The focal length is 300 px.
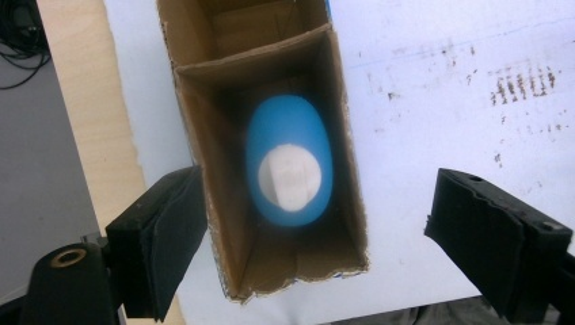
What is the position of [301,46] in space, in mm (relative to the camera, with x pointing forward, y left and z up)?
(187, -9, 74)

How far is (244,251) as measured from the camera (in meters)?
0.243

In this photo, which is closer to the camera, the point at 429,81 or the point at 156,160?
the point at 429,81

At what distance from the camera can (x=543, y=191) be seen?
1.119ft

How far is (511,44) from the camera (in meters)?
0.327

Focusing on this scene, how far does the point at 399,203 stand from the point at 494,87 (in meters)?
0.170

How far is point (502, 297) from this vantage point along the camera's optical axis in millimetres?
70

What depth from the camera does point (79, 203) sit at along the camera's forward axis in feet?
3.467

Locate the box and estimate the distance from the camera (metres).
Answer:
(204, 142), 0.198 metres

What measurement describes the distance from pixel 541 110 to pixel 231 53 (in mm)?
359

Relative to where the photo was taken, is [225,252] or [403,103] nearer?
[225,252]

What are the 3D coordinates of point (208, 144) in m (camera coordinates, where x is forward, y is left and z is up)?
(0.206, 0.056, 0.013)

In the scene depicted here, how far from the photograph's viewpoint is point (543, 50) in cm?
32.6

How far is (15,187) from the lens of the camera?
1.061 m

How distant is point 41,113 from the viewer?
1035 millimetres

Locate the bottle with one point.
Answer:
[290, 168]

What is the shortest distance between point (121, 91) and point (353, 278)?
365 mm

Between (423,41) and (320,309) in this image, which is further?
(320,309)

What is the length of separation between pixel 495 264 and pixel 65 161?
4.234 ft
